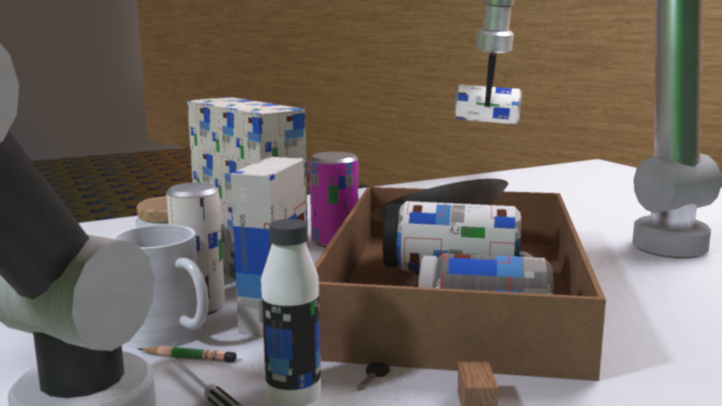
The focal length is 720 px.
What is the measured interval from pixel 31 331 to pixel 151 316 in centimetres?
15.3

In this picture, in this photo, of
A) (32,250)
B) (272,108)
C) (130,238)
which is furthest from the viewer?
(272,108)

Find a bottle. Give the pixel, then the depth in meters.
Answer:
[291,316], 0.562 meters

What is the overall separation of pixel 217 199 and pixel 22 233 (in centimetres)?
29.1

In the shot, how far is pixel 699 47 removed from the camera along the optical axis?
0.904 m

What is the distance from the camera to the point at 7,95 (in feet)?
1.389

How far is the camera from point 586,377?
0.621m

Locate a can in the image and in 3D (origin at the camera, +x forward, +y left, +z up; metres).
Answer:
[498,107], at (1.342, -0.255, 0.178)

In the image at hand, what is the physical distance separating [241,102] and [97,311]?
1.336 ft

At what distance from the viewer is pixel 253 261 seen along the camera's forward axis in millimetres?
691

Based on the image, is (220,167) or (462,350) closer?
(462,350)

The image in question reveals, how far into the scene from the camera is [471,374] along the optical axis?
0.574 metres

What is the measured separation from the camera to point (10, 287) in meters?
0.510

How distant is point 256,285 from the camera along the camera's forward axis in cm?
69.7

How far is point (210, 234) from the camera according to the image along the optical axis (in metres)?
0.742

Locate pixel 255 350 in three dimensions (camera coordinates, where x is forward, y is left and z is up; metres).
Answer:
(0.681, 0.099, -0.139)

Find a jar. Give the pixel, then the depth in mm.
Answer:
[447, 232], 736 mm

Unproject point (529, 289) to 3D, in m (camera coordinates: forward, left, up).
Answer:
(0.646, -0.150, -0.077)

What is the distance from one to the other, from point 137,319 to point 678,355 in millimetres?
479

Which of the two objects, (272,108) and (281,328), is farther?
(272,108)
